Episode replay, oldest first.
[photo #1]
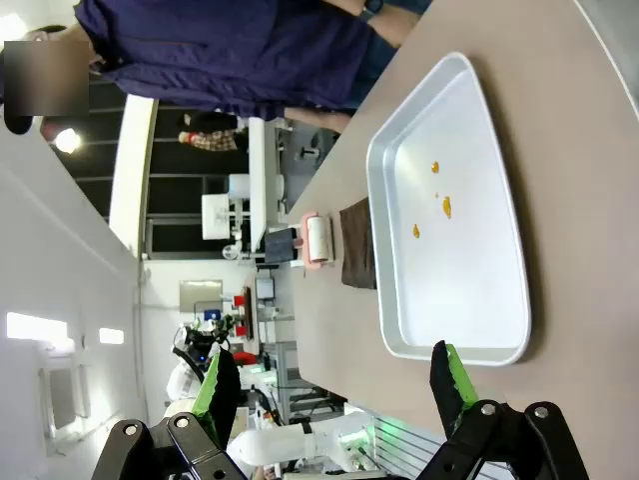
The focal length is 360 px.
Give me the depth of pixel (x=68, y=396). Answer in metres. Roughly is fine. ~2.5 metres
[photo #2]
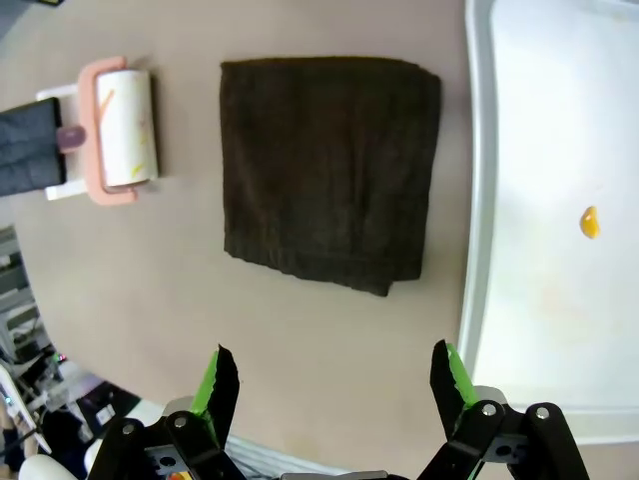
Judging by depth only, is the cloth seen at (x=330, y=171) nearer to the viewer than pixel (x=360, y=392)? yes
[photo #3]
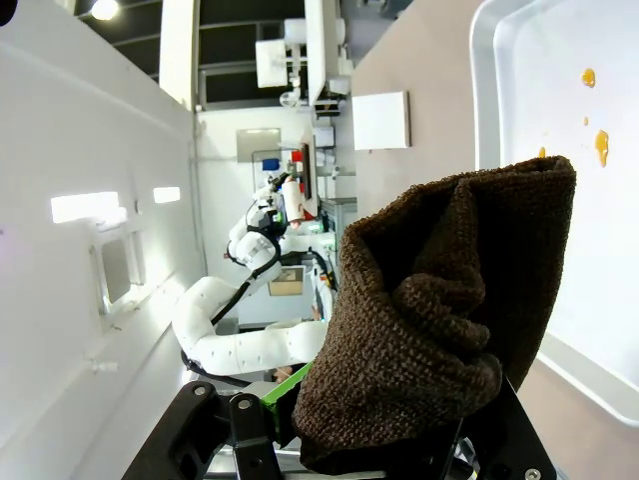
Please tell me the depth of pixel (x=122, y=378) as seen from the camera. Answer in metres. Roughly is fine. ~2.7 metres
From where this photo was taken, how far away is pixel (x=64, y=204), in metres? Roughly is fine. ~2.0 metres
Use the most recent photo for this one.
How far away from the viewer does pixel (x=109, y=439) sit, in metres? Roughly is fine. ~2.2 metres
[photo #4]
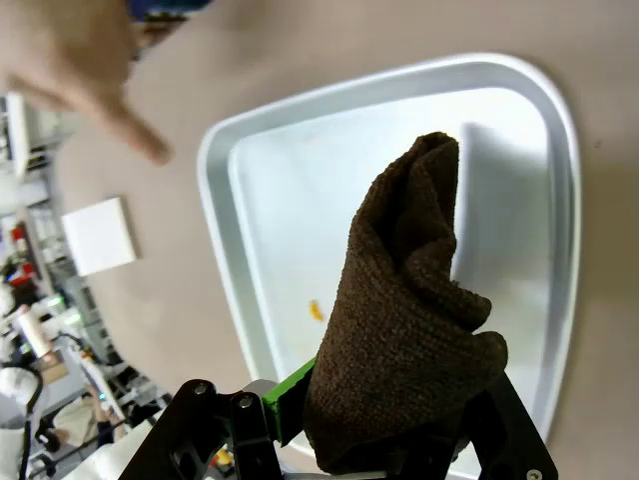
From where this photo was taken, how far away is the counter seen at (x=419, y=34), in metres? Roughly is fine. ~0.2 metres
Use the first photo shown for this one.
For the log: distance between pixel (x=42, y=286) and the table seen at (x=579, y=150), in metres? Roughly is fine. ~3.2 metres
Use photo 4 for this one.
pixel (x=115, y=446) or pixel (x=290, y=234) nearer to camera pixel (x=290, y=234)
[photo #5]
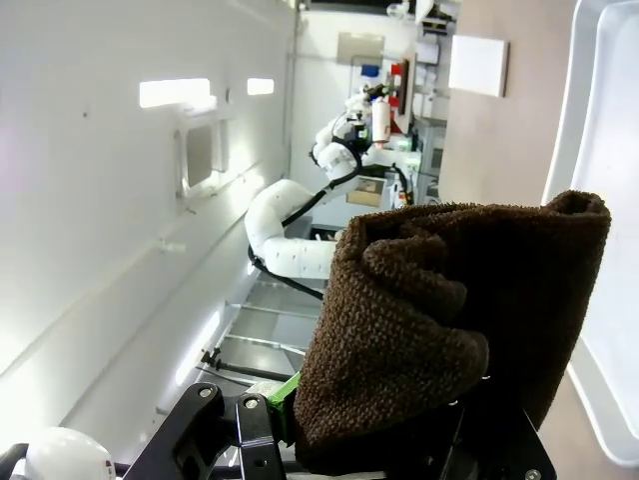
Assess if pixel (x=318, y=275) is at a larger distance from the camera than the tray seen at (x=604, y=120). yes
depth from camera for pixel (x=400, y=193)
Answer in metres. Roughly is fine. ~2.7 metres
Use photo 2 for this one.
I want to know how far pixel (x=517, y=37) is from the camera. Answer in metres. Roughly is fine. ~0.2 metres
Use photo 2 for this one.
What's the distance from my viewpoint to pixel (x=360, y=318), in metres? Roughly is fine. ~0.3 metres
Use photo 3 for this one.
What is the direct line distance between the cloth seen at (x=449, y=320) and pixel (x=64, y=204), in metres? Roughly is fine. ~2.6 metres
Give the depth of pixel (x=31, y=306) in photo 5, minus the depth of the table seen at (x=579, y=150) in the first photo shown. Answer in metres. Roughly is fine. 1.1 metres
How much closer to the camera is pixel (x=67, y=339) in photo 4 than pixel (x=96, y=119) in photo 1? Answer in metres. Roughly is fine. 3.0 metres
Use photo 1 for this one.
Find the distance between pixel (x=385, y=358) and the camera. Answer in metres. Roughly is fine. ~0.6 metres
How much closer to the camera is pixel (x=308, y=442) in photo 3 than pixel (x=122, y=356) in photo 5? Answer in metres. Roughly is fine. 2.1 metres
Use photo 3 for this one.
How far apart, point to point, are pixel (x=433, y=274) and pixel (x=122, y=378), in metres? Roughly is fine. ~3.3 metres
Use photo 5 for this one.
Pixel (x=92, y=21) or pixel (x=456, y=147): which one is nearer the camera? pixel (x=456, y=147)
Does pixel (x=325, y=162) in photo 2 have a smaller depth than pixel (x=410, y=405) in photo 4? no
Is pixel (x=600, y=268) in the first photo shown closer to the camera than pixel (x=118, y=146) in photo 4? yes
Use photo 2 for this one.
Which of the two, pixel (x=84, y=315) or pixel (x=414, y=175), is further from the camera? pixel (x=84, y=315)
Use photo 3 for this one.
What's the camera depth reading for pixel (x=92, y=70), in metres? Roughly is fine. ~2.3 metres
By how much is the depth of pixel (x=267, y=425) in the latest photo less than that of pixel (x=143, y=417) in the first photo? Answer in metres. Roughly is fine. 4.8 metres
